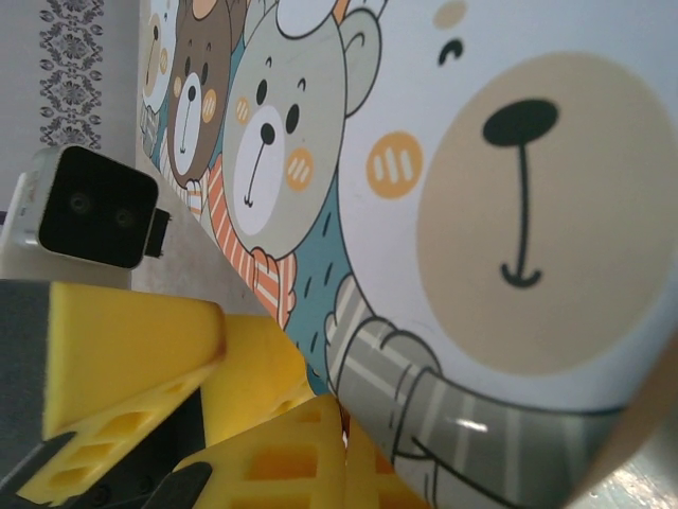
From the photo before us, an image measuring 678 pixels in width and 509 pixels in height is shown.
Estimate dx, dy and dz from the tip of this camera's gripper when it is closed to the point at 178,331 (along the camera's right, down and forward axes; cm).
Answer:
(-3.7, -1.9, 0.1)

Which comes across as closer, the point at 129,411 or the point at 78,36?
the point at 129,411

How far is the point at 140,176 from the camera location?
0.590ft

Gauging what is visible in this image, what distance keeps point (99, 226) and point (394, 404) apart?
150 millimetres

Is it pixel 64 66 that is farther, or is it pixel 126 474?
pixel 64 66

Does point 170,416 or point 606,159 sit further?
point 170,416

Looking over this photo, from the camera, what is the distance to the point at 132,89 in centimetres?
59.9

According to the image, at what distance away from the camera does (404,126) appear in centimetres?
6.5

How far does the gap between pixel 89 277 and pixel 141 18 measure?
19.06 inches

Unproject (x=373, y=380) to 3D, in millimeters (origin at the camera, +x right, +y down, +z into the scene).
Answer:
(6, 20, 67)

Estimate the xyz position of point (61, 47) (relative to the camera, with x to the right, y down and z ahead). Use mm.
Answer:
(-368, -281, 547)

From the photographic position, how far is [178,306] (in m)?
0.096

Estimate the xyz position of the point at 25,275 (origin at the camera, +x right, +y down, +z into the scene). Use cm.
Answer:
(-11.6, 0.6, 15.2)

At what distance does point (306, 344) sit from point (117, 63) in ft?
2.160

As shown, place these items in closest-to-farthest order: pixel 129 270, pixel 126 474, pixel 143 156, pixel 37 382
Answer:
pixel 37 382, pixel 126 474, pixel 129 270, pixel 143 156

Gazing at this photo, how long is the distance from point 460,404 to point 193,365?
0.062 meters

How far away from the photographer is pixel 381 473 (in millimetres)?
62

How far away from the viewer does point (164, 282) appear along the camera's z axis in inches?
16.78

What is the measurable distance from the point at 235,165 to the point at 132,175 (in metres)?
0.091

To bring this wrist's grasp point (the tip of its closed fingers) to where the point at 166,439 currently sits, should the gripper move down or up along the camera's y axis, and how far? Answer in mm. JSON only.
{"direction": "down", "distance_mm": 33}

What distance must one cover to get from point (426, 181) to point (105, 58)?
0.670 meters

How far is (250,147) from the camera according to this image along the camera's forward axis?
0.340 feet

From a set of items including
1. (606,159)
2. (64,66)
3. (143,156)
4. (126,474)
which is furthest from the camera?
(64,66)

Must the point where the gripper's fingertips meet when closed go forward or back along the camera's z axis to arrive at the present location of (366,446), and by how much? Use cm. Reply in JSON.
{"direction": "back", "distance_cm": 2.5}

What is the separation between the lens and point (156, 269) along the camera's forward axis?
457 millimetres

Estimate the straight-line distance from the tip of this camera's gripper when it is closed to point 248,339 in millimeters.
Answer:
62

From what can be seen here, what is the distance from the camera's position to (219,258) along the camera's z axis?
11.61 inches
